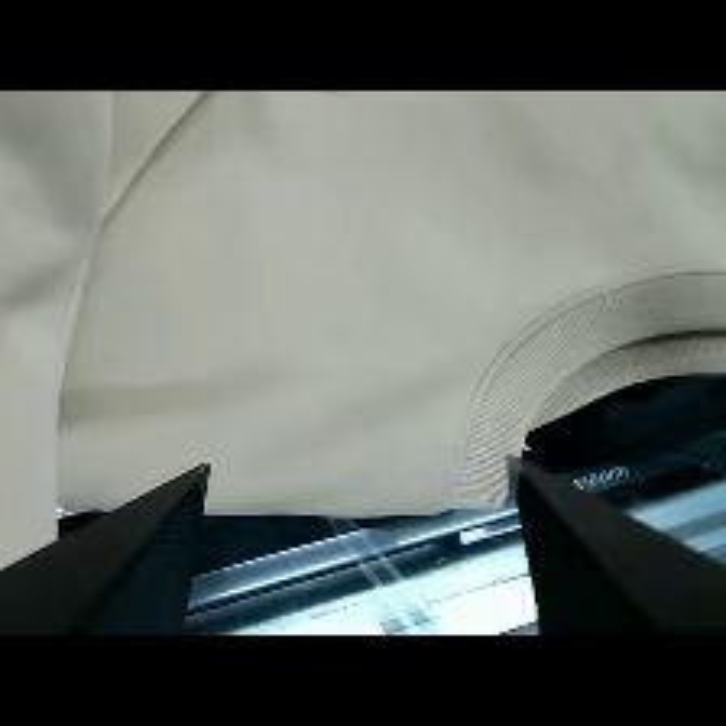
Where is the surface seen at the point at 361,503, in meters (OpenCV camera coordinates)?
(0.009, 0.050, 0.303)

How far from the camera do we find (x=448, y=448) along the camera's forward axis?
0.307m

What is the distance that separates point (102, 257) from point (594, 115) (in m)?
0.190

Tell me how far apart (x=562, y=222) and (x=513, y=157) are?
0.033 m

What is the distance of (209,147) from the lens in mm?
261

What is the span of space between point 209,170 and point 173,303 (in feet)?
0.153

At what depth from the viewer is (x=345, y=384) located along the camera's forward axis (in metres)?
0.288

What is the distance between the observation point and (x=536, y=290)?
30.5cm

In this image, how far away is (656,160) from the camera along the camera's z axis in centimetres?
30.9

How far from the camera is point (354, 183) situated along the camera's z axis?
278 millimetres

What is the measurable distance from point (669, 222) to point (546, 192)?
5.7 centimetres

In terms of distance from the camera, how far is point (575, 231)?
30.6 cm

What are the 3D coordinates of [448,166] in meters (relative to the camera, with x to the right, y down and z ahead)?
(0.041, -0.077, 0.287)

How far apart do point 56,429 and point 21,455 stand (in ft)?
0.046

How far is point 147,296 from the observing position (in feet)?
0.870

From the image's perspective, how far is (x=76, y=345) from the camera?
0.860ft

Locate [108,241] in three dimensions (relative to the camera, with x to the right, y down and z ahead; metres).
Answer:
(-0.077, -0.045, 0.259)

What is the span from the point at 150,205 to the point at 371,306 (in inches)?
3.35
